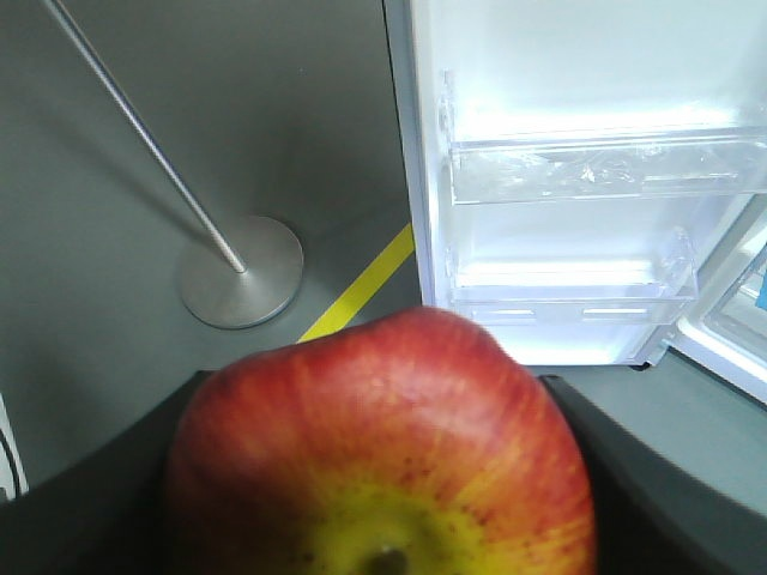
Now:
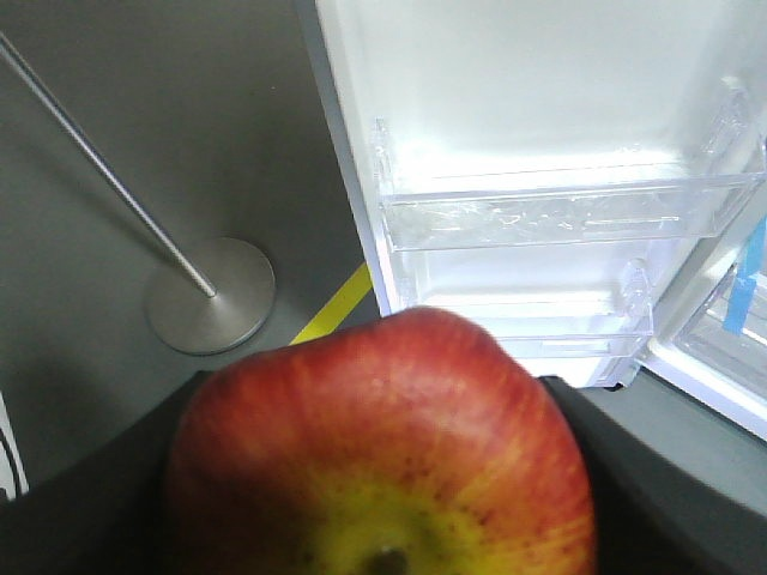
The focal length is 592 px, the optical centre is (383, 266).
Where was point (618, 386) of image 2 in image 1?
[646, 365]
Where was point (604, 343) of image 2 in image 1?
[644, 310]
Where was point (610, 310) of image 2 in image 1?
[650, 280]
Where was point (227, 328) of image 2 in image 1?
[256, 303]
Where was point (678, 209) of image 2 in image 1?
[735, 164]
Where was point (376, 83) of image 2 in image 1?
[450, 32]
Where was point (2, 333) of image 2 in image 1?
[36, 305]
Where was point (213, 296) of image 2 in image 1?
[243, 272]
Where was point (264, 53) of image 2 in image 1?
[292, 37]
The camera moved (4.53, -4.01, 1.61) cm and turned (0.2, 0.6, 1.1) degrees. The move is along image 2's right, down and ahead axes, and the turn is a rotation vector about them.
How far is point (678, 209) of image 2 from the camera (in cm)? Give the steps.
Match in image 1: (735, 164)
Lens distortion: small
With the camera's turn undone = (735, 164) rotated by (-0.2, -0.6, -1.1) degrees = (724, 160)
Disparity in y = 160 - 209 = -49 px
Pixels from centre = 160 - 266 = -106 px
Depth = (focal length * move down - pixels from centre * move ahead) / disparity = (592 * (-4.01) - (-106) * 1.61) / (-49) = (-2373.92 - (-170.66)) / (-49) = -2203.26 / (-49) = 45.0 cm
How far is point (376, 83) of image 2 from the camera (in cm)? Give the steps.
Match in image 1: (450, 32)
Lens distortion: small
With the camera's turn undone = (450, 32) rotated by (-0.2, -0.6, -1.1) degrees = (439, 33)
Disparity in x = 439 - 376 = 63 px
Pixels from centre = 439 - 383 = 56 px
Depth = (focal length * move right - pixels from centre * move ahead) / disparity = (592 * 4.53 - 56 * 1.61) / 63 = (2681.76 - 90.16) / 63 = 2591.6 / 63 = 41.1 cm
